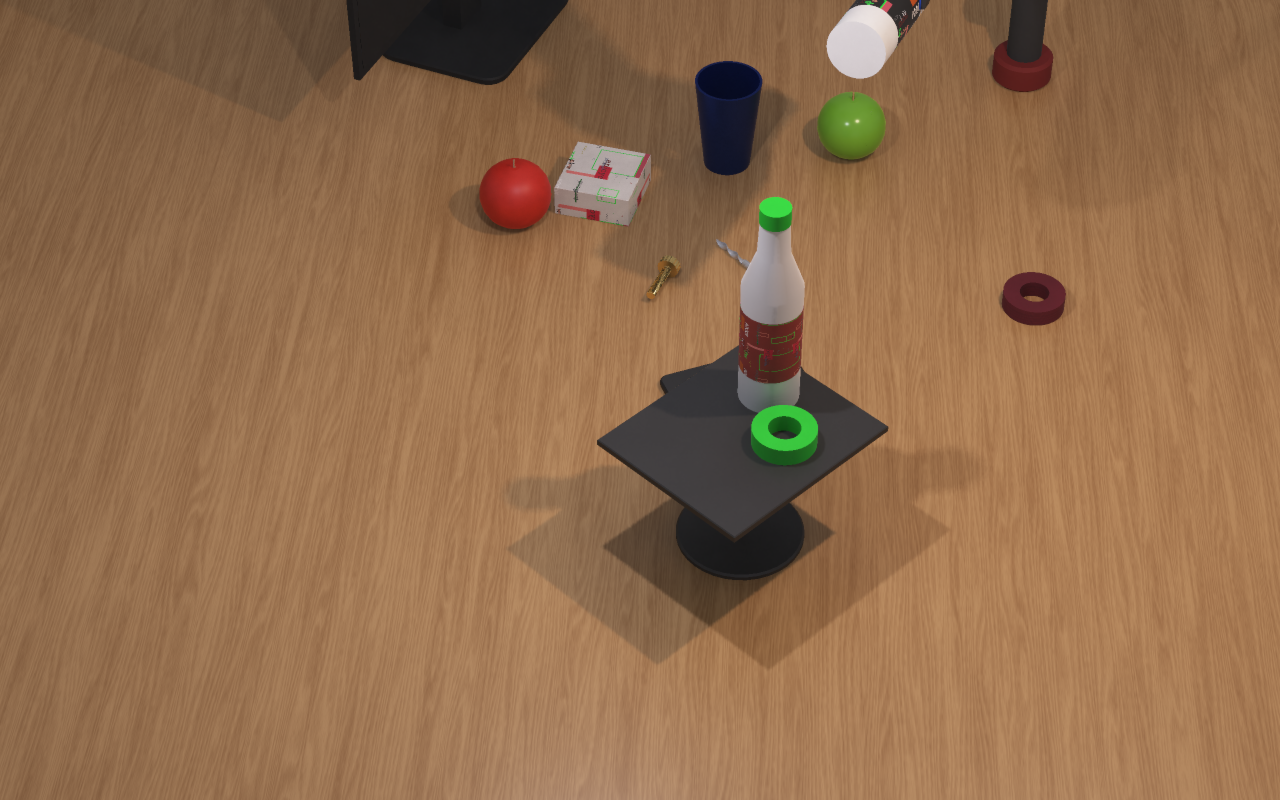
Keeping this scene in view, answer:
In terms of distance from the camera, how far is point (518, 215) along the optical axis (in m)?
2.895

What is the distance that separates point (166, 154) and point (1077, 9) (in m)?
1.139

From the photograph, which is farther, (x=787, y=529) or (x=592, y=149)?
(x=592, y=149)

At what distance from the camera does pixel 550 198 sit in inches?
114.97

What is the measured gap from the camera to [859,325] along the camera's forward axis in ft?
9.232

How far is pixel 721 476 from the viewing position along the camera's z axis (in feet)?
8.021

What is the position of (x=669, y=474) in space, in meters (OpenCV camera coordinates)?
(0.028, 0.070, 2.447)

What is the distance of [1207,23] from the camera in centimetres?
322.7

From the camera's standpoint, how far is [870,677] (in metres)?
2.446

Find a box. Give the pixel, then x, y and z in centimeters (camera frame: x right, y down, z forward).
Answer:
(602, 184), at (-4.2, -24.3, 293.4)

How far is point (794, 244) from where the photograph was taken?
114.78 inches

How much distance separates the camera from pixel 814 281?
2.868 m

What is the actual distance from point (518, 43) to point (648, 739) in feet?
3.617

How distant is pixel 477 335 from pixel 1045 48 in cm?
81.9

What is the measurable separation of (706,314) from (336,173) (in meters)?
0.493

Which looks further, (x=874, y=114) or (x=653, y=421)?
(x=874, y=114)

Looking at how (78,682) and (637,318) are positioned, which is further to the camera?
(637,318)

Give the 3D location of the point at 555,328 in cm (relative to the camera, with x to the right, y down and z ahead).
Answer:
(-9.1, -7.7, 281.3)
